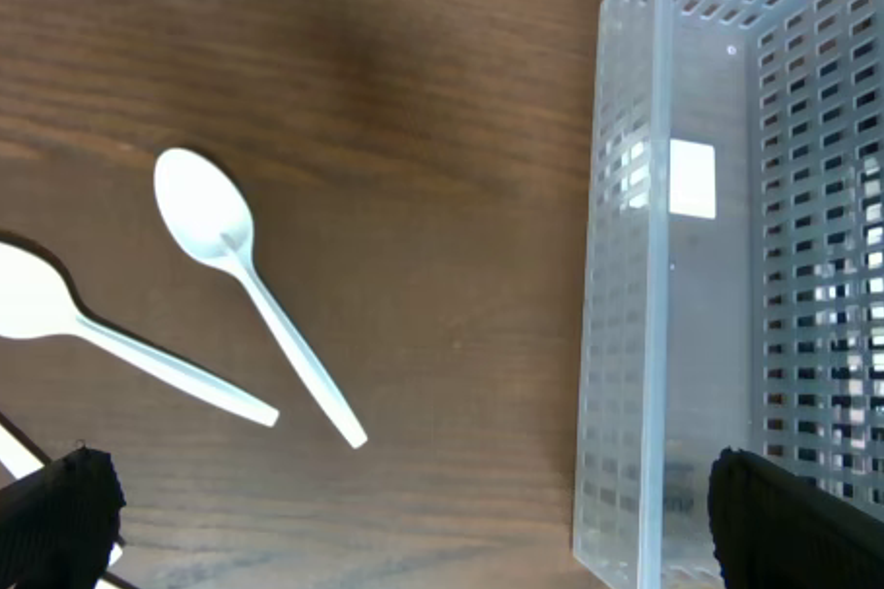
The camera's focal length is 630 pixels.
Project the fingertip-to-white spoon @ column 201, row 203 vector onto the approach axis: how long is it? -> 22.0 cm
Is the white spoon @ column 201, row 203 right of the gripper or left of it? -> left
